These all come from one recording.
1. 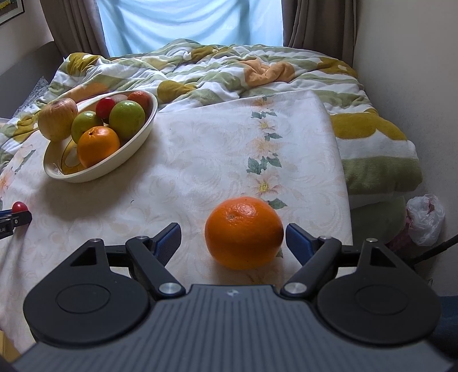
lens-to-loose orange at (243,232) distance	133 mm
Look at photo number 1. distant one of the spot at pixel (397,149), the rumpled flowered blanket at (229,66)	the rumpled flowered blanket at (229,66)
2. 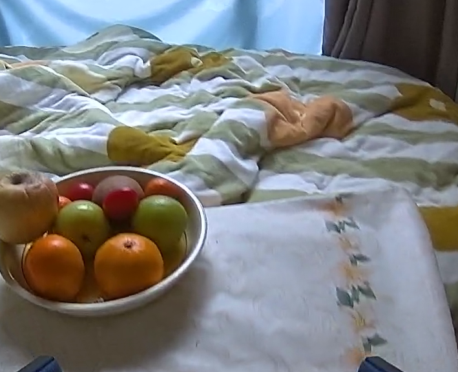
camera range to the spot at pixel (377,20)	1371 mm
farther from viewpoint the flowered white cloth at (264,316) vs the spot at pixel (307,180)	the spot at pixel (307,180)
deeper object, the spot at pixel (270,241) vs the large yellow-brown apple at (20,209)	the spot at pixel (270,241)
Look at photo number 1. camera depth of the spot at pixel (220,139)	257 mm
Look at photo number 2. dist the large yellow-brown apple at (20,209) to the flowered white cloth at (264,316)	224 mm
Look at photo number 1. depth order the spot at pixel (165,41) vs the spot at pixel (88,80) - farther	the spot at pixel (165,41)
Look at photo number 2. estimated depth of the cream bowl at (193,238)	429 mm
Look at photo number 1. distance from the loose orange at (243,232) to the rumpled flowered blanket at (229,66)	746 mm
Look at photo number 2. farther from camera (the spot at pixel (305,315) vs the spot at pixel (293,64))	the spot at pixel (293,64)
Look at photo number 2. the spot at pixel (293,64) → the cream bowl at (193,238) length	977 mm
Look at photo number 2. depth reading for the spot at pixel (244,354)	357 mm
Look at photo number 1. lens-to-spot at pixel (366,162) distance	360 mm
